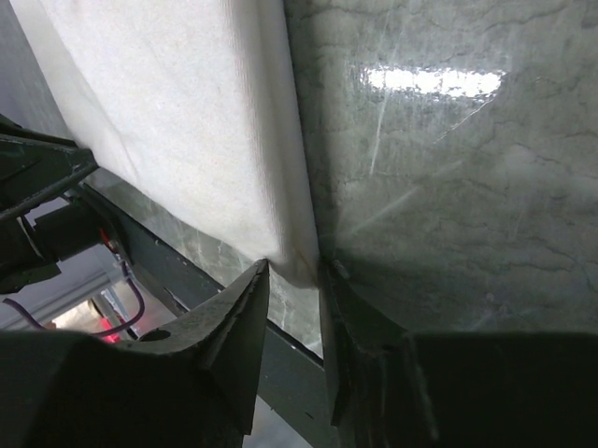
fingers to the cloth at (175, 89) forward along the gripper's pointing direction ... 37mm
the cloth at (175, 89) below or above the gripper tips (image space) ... above
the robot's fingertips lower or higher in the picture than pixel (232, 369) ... higher
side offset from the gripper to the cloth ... left 42mm
